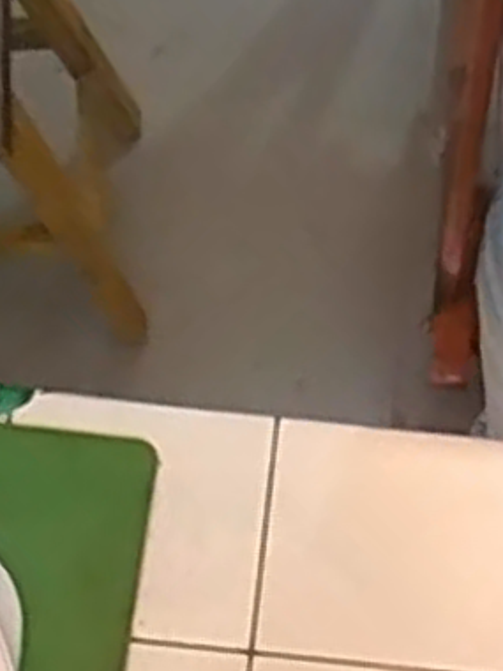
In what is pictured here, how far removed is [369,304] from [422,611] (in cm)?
80.7

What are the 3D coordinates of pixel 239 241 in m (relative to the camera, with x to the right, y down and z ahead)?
(-0.014, -0.107, 1.364)

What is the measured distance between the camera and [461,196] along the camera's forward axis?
1.174 m

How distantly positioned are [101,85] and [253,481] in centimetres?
84.2

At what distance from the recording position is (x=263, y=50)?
1.505 meters

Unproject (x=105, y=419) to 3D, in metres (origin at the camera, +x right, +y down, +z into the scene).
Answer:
(-0.066, 0.038, 0.528)

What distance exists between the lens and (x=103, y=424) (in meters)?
0.528

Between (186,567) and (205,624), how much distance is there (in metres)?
0.026

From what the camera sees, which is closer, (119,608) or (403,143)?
(119,608)

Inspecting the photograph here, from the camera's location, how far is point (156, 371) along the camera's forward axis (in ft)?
4.203

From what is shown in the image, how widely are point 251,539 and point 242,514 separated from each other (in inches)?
0.47

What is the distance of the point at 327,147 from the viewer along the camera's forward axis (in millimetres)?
1411

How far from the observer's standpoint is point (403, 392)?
3.956 feet

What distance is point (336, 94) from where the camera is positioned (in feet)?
4.754

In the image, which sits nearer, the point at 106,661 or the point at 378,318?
the point at 106,661

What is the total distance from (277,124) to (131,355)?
13.95 inches

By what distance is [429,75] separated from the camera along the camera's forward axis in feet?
4.663

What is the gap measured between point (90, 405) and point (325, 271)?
0.811 meters

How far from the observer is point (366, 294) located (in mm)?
1293

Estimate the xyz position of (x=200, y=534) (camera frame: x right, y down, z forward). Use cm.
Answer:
(-2.2, 8.7, 51.0)

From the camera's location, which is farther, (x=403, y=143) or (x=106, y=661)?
(x=403, y=143)
